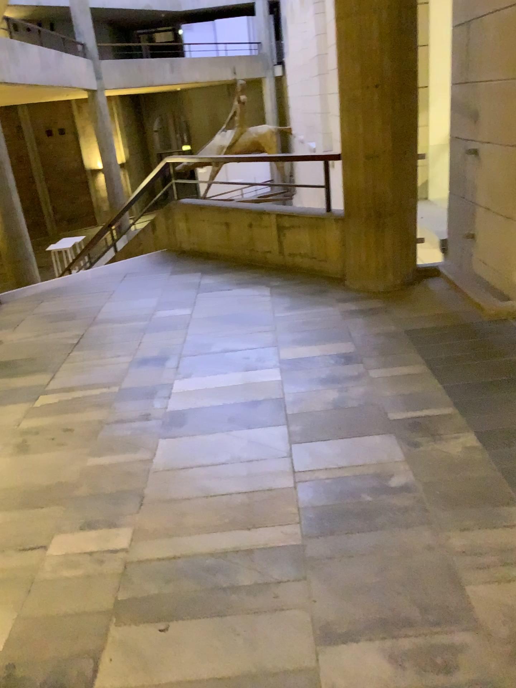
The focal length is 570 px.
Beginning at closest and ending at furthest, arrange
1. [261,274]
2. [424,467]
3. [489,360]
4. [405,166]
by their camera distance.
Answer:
[424,467] < [489,360] < [405,166] < [261,274]

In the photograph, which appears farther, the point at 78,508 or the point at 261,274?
the point at 261,274

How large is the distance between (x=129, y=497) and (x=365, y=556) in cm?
95

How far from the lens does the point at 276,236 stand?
4914 millimetres

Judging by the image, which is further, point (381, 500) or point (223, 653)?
point (381, 500)

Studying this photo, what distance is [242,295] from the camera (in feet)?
14.5

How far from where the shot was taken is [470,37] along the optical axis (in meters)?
3.85

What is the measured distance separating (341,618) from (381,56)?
328 centimetres

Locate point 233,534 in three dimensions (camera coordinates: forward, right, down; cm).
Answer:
(199, -8, 69)

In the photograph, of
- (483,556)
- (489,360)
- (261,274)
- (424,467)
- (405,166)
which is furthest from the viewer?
(261,274)

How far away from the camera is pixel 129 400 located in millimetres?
3010

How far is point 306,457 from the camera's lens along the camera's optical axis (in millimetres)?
2369

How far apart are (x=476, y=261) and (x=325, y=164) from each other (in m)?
1.32

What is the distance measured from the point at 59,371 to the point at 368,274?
7.35 ft

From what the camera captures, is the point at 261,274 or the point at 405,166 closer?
the point at 405,166

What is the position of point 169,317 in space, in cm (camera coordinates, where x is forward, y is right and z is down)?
(416, -64, -14)

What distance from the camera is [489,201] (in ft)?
12.6

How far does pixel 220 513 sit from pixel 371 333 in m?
1.74

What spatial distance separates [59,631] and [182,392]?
57.6 inches

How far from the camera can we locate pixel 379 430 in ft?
8.18

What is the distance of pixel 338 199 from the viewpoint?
4.42 metres

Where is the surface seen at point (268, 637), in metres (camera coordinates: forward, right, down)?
(1.60, 0.03, 0.84)

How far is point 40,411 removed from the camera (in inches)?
119
